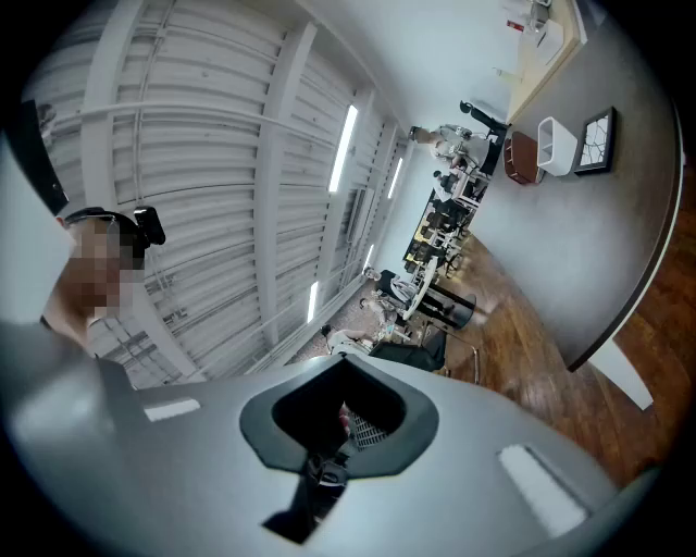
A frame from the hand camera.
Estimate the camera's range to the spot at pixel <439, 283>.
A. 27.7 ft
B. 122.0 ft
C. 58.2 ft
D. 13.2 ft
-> D
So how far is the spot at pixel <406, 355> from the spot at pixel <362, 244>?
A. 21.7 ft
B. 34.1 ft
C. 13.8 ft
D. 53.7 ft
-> C
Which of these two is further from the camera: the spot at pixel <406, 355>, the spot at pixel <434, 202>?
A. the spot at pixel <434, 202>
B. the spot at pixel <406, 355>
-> A
